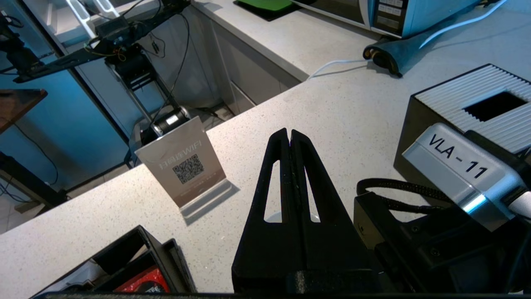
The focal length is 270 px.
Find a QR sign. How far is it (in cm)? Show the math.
Pixel: (188, 169)
Edges: (177, 176), (200, 162)
Span in the image = sqrt((200 - 177)^2 + (176 - 162)^2) = 27 px
True span: about 4.3 cm
Distance = focal length * true span / span in the image = 270 * 4.3 / 27 = 43.0 cm
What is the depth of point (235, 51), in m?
1.135
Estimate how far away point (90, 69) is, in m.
1.381
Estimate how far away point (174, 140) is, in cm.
39.2
